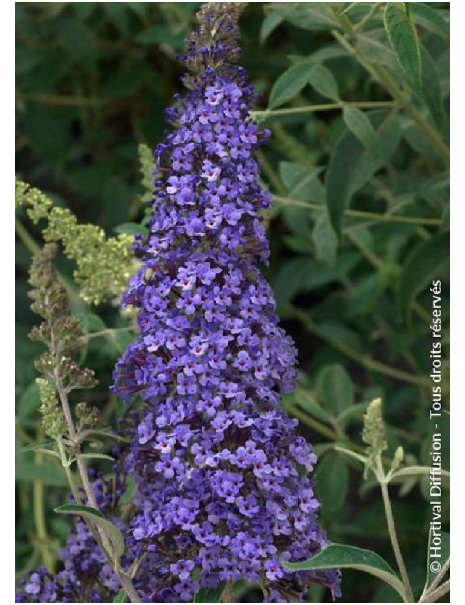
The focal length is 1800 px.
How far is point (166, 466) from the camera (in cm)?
68.6
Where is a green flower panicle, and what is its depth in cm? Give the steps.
Location: (82, 245)
Opposite edges: (14, 181), (124, 287)
Size in the image = sqrt((124 - 14)**2 + (287 - 181)**2) = 153 px
Physical size ~ 6.7 cm
Depth = focal length * physical size / size in the image = 1800 * 6.7 / 153 = 78.8 cm
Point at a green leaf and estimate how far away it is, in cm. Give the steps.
Location: (350, 562)
Opposite edges: (283, 562), (400, 580)
Size in the image = sqrt((400 - 283)**2 + (580 - 562)**2) = 118 px
Physical size ~ 4.4 cm
Depth = focal length * physical size / size in the image = 1800 * 4.4 / 118 = 67.1 cm
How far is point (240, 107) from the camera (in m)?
0.723
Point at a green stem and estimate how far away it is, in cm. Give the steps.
Location: (84, 473)
Opposite edges: (50, 326), (132, 602)
Size in the image = sqrt((132 - 50)**2 + (602 - 326)**2) = 288 px
Physical size ~ 11.3 cm
Depth = focal length * physical size / size in the image = 1800 * 11.3 / 288 = 70.6 cm
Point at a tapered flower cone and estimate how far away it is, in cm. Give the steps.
Location: (216, 353)
Opposite edges: (199, 15), (225, 578)
Size in the image = sqrt((225 - 199)**2 + (578 - 15)**2) = 564 px
Physical size ~ 21.9 cm
Depth = focal length * physical size / size in the image = 1800 * 21.9 / 564 = 69.9 cm
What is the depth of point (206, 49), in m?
0.731
